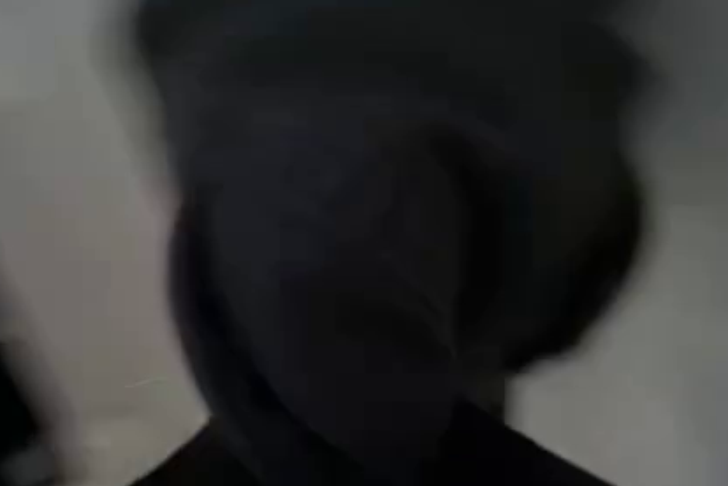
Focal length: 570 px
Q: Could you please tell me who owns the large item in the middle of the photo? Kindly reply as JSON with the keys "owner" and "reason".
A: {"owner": null, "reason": "The photo doesn't show who owns it, so I can't tell."}
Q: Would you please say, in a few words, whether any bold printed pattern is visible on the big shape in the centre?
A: No bold pattern visible
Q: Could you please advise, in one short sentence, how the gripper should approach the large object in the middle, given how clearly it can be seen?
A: Please move slowly and get a brighter, sharper view before gripping it, as it is too dark and blurry to make out well.
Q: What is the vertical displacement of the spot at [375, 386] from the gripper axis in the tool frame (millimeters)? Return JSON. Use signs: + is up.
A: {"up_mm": 21}
